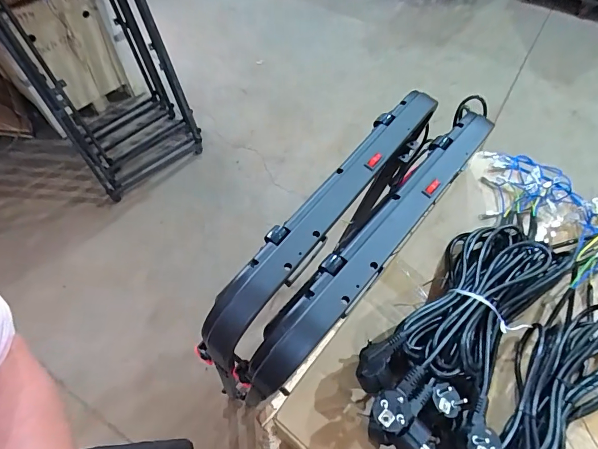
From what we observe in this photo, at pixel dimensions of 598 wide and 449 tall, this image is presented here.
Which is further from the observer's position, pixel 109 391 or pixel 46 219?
pixel 46 219

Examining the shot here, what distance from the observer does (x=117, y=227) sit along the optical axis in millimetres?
1651

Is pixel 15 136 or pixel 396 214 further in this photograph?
pixel 15 136

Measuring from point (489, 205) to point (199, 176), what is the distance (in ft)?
4.866

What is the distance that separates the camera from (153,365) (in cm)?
136.4

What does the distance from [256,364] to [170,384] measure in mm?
1096

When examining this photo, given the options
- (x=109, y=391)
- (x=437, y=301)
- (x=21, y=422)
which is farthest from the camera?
(x=109, y=391)

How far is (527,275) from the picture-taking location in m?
0.482

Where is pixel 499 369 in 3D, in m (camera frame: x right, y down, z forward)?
(0.254, 0.184, 0.479)

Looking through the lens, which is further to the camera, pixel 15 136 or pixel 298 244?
pixel 15 136

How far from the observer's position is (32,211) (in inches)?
68.47

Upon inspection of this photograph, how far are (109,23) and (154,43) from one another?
362 mm

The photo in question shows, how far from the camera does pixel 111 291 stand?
4.986 feet

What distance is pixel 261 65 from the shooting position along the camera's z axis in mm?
2288

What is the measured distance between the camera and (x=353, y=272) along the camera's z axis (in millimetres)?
395

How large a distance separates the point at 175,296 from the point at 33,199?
2.983 ft

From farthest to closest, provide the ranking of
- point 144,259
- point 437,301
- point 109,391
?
point 144,259
point 109,391
point 437,301

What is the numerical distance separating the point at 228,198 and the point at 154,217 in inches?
13.92

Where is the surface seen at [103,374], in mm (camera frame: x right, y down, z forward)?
(-684, 525, 1326)

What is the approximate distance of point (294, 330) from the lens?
371 millimetres

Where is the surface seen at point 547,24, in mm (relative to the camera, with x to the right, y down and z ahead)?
(1496, -1205, 2274)

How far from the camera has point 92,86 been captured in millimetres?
1898

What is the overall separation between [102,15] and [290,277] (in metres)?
2.032
